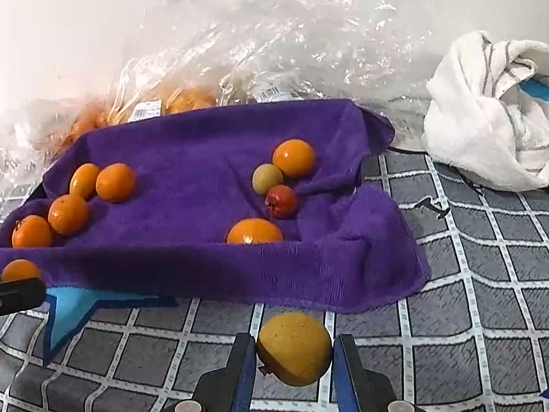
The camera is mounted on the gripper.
Give me the width of the orange located at 294,157, please.
Options: 16 millimeters | 7 millimeters | 73 millimeters | 34 millimeters
34 millimeters
What depth would a depth sensor at the camera report for the red fruit located at 282,203?
Options: 242 millimeters | 111 millimeters
242 millimeters
I need the actual distance from the smaller yellow fruit located at 266,175 to the red fruit located at 282,203, not the on-screen one.
Options: 35 millimeters | 53 millimeters
35 millimeters
